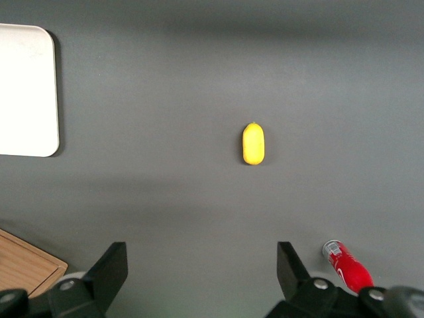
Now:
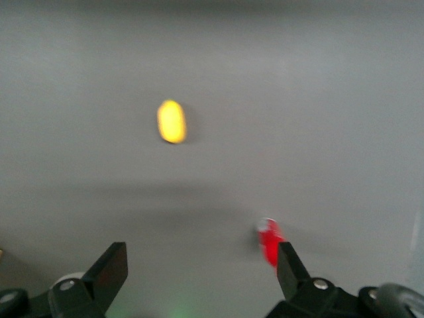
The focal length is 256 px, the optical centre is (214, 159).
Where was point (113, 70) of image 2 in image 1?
[196, 91]
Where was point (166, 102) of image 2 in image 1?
[248, 125]
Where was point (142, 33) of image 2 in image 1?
[228, 56]
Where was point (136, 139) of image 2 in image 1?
[214, 159]
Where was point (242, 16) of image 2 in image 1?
[326, 43]
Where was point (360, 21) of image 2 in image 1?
out of view
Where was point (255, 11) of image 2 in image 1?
[339, 38]
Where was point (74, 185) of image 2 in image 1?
[148, 203]
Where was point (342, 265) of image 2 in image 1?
hidden
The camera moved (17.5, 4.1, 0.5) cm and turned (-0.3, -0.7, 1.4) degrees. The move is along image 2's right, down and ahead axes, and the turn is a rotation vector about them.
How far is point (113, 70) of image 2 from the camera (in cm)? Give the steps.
Same point in image 1: (196, 91)
Lens distortion: small
With the camera's turn undone = (196, 91) rotated by (0.3, 0.7, -1.4) degrees = (197, 90)
Disparity in x = 197 − 113 = 84 px
Pixels from centre = 197 − 214 = -17 px
Depth = (focal length × move right − pixels from centre × move ahead) ÷ disparity = (256 × 17.5 − (-17) × 0.5) ÷ 84 = (4480 − (-8.5)) ÷ 84 = 4488.5 ÷ 84 = 53.4 cm
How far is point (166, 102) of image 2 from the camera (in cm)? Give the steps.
Same point in image 1: (248, 125)
Lens distortion: small
With the camera's turn undone = (248, 125) rotated by (0.3, 0.7, -1.4) degrees = (250, 123)
Disparity in x = 250 − 166 = 84 px
Pixels from centre = 250 − 214 = 36 px
Depth = (focal length × move right − pixels from centre × move ahead) ÷ disparity = (256 × 17.5 − 36 × 0.5) ÷ 84 = (4480 − 18) ÷ 84 = 4462 ÷ 84 = 53.1 cm
